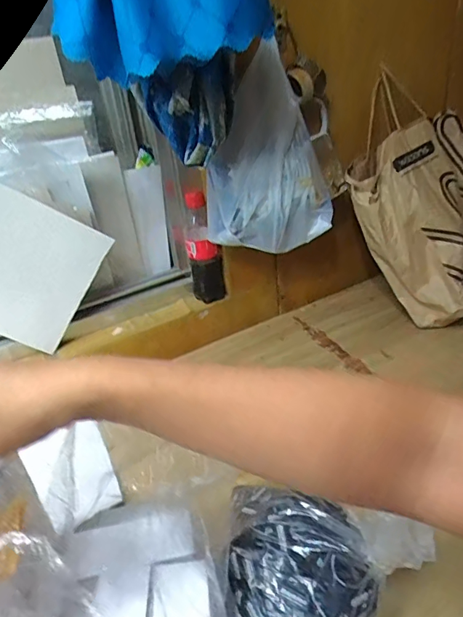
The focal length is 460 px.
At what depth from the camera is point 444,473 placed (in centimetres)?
23.3

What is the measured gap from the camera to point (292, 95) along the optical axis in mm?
666

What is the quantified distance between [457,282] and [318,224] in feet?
0.77

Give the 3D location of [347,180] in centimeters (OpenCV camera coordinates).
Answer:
(18.9, -20.9, 75.2)

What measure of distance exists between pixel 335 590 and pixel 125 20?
529 millimetres

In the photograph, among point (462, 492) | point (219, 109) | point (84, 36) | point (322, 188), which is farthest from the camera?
point (322, 188)

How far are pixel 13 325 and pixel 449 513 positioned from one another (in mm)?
656

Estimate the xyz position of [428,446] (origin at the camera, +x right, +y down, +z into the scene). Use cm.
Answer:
(10.1, 7.1, 23.7)

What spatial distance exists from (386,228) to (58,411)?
0.63m

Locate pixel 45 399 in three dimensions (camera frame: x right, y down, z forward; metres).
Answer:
(-0.098, 0.048, 0.242)

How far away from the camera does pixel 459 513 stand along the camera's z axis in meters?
0.23

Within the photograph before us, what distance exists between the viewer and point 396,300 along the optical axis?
32.78 inches

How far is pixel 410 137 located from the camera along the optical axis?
77.4 centimetres

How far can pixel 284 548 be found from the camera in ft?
1.33

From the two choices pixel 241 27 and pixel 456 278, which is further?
pixel 456 278

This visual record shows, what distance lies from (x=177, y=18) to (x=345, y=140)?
1.694ft

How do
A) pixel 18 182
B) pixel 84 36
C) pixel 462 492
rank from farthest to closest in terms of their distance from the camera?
pixel 18 182, pixel 84 36, pixel 462 492

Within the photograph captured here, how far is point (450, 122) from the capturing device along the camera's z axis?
80.5 cm

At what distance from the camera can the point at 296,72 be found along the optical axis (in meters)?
0.67

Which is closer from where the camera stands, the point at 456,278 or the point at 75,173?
the point at 75,173

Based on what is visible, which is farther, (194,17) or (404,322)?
(404,322)

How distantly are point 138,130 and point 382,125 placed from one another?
422 mm

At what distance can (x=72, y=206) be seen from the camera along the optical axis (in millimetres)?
669
